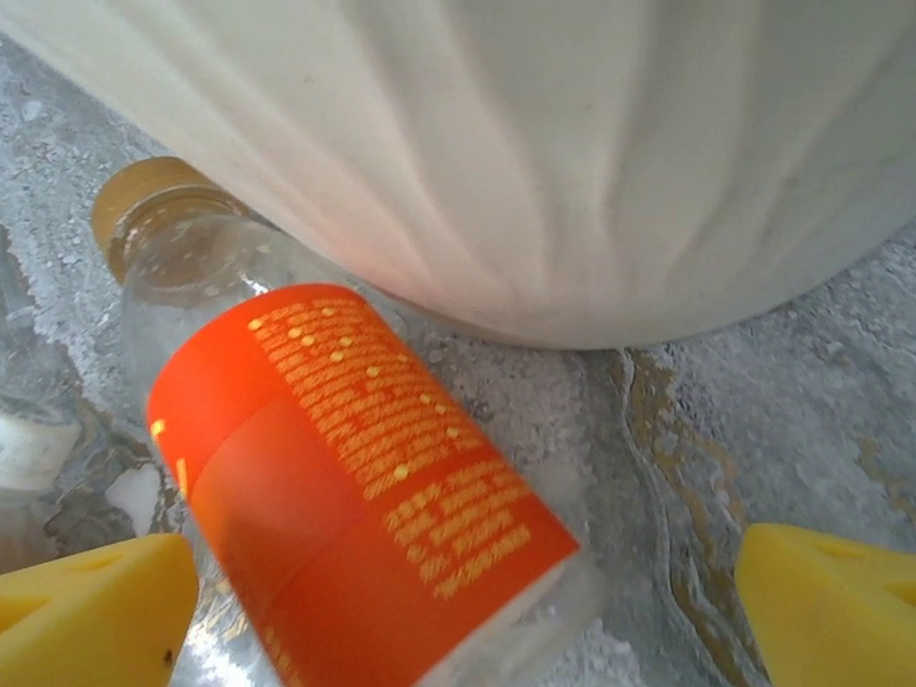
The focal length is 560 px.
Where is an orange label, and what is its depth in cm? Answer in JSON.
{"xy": [369, 528], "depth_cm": 8.7}
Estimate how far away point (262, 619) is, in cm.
9.0
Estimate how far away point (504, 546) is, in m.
0.088
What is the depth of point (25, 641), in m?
0.060
